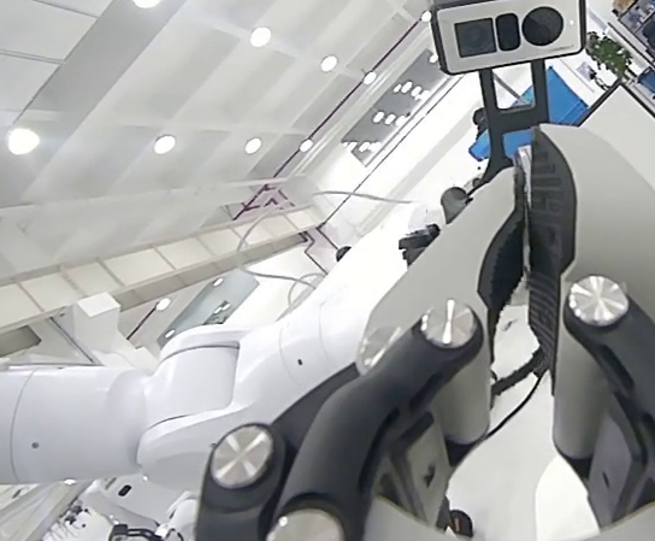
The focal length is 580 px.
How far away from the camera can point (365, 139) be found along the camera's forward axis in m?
6.849

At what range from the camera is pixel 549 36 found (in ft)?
0.734

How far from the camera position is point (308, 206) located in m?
7.153

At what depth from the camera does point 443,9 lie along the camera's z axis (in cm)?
22.7

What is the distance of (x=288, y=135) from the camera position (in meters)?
7.048

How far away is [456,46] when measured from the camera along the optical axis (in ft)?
0.777

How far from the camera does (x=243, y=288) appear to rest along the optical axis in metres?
7.407
